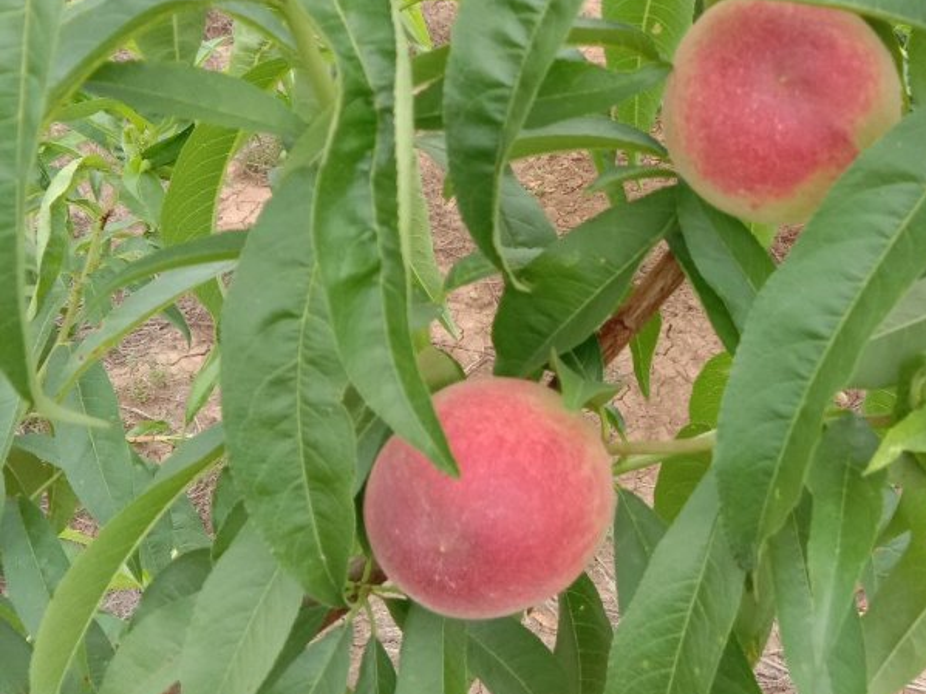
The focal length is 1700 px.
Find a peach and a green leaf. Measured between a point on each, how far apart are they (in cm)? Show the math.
Peach: at (493, 503), depth ≈ 51.0 cm
Green leaf: at (364, 172), depth ≈ 40.0 cm
Offset across the image ≈ 10.0 cm
Depth offset = 51.0 - 40.0 = 11.0 cm
Straight-line distance = √(offset across the image² + depth offset²) = √(10.0² + 11.0²) = 14.9 cm
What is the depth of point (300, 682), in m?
0.603
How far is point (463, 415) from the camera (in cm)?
51.3
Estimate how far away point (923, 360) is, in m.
0.487
